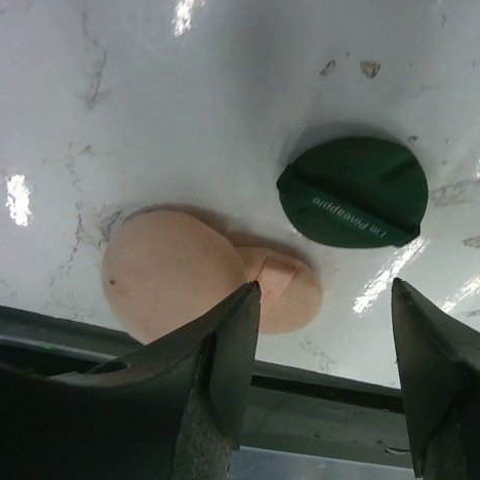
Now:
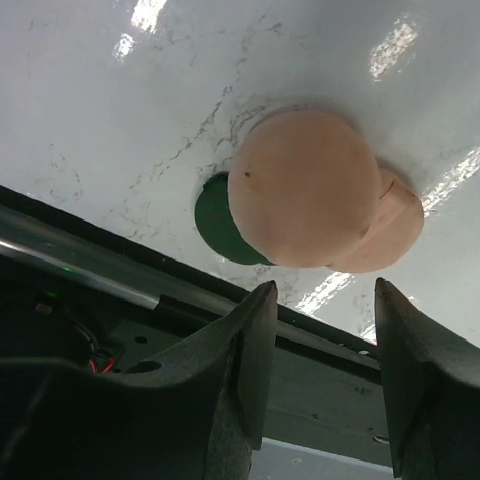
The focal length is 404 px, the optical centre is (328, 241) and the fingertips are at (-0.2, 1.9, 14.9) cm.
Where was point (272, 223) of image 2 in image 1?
[148, 322]
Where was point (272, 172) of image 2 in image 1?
[133, 277]
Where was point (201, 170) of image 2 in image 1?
[99, 266]
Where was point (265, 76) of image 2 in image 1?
[104, 189]
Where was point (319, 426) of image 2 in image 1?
[323, 442]
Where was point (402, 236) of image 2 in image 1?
[301, 304]
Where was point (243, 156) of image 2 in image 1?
[107, 263]
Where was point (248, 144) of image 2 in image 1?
[109, 251]
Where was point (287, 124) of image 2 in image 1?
[137, 229]
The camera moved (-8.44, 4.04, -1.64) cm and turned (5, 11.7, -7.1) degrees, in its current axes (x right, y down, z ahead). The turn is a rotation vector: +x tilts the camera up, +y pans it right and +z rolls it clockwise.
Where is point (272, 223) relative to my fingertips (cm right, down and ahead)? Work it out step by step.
In image 1: (148, 322)
Lens distortion: small
With the camera's turn undone = (148, 322) rotated by (-5, -11.7, 7.1) degrees = (19, 340)
Shift in x = 19 − 272 = -253 px
Pixels from centre = 19 − 328 = -309 px
Depth = (focal length × move right − pixels from centre × move ahead) ÷ shift = (404 × (-8.44) − (-309) × (-1.64)) ÷ (-253) = (-3409.76 − 506.76) ÷ (-253) = -3916.52 ÷ (-253) = 15.5 cm
Right of the camera = (x − centre x) × depth ÷ focal length = (272 − 328) × 15.5 ÷ 404 = -2.1 cm
Down from the camera = (y − centre y) × depth ÷ focal length = (223 − 241) × 15.5 ÷ 404 = -0.7 cm
Offset = (right, down, depth) − fingertips = (-2.1, -0.7, 15.5) − (-0.2, 1.9, 14.9) = (-1.9, -2.6, 0.6) cm
Would closing now pinch that exact spot? no
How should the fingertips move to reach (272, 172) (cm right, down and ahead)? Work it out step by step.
In image 1: (133, 277)
Lens distortion: small
With the camera's turn undone = (133, 277) rotated by (-5, -11.7, 7.1) degrees = (10, 287)
Shift in x = 10 − 272 = -262 px
Pixels from centre = 10 − 328 = -318 px
Depth = (focal length × move right − pixels from centre × move ahead) ÷ shift = (404 × (-8.44) − (-318) × (-1.64)) ÷ (-262) = (-3409.76 − 521.52) ÷ (-262) = -3931.28 ÷ (-262) = 15.0 cm
Right of the camera = (x − centre x) × depth ÷ focal length = (272 − 328) × 15.0 ÷ 404 = -2.1 cm
Down from the camera = (y − centre y) × depth ÷ focal length = (172 − 241) × 15.0 ÷ 404 = -2.6 cm
Offset = (right, down, depth) − fingertips = (-2.1, -2.6, 15.0) − (-0.2, 1.9, 14.9) = (-1.9, -4.5, 0.1) cm
Would closing now pinch that exact spot? no
